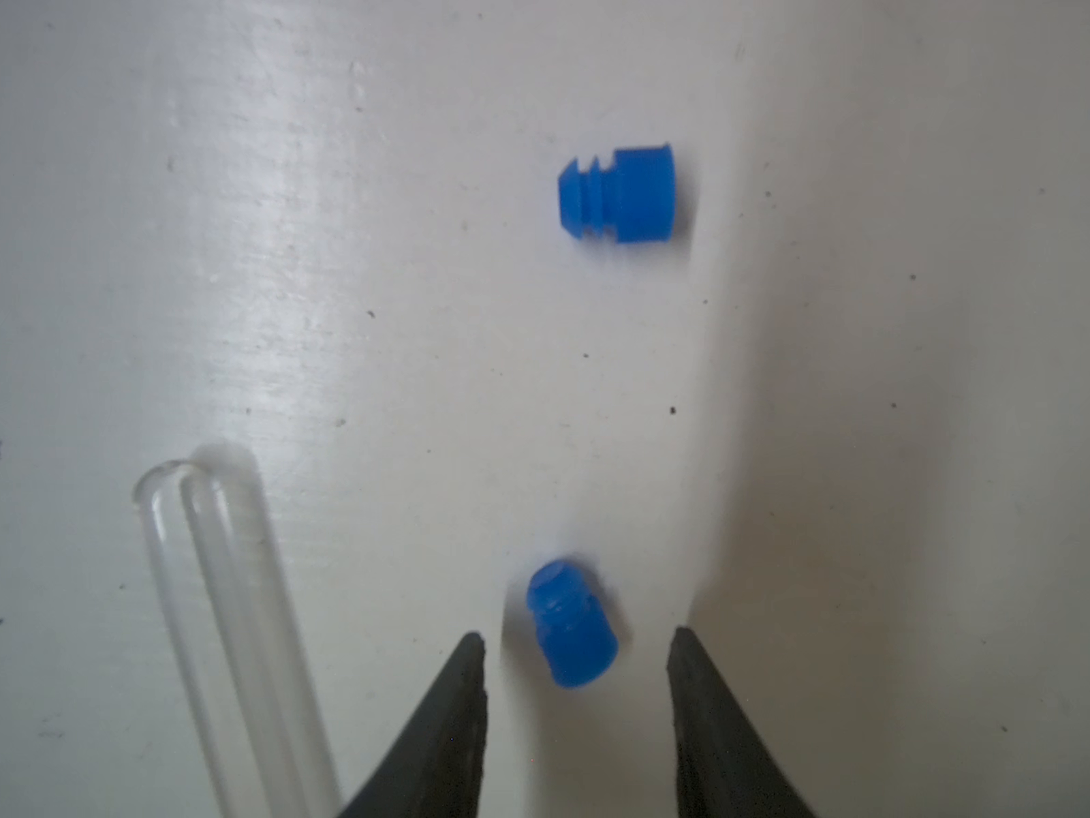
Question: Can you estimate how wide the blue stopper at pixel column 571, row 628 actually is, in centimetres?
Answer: Somewhere near 1.6 centimetres.

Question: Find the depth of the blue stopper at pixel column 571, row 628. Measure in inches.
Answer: It's roughly 4.0 inches from the lens.

